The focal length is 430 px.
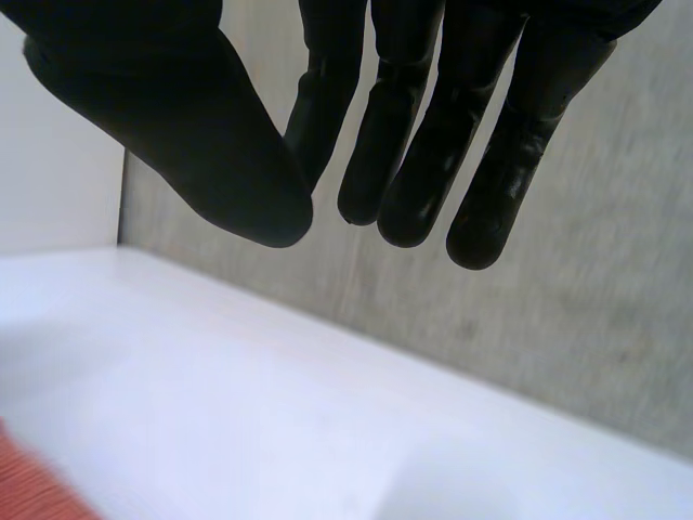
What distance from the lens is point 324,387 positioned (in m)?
0.541

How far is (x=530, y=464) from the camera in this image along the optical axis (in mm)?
479

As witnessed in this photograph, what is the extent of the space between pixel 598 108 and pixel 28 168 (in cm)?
92.2

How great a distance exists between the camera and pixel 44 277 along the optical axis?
69.5cm

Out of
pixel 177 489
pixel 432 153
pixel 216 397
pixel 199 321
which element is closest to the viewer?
pixel 432 153

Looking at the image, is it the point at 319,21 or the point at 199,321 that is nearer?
the point at 319,21

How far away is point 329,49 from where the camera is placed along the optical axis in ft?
0.464

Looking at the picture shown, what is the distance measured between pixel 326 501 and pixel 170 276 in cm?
58.2

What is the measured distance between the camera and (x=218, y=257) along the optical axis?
85.4cm

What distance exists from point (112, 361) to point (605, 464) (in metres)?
0.600

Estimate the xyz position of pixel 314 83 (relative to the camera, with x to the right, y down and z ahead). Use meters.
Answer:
(-0.010, -0.059, 0.146)

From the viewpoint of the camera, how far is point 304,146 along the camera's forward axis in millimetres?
148

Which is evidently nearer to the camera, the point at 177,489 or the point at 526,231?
the point at 177,489

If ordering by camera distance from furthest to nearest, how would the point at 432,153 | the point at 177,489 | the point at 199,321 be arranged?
the point at 199,321 > the point at 177,489 > the point at 432,153

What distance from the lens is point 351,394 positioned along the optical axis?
0.537 m

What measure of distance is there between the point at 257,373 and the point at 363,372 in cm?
15.2

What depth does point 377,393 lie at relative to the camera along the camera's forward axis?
1.820 ft

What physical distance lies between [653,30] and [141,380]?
28.54 inches

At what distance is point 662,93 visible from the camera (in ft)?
1.679

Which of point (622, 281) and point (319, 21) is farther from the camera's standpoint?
point (622, 281)

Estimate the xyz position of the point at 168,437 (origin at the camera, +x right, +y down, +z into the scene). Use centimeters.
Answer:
(-16.2, 16.8, 39.4)

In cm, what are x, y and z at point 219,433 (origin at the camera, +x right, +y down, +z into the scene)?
(-12.0, 17.3, 41.4)

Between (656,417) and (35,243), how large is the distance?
3.465ft
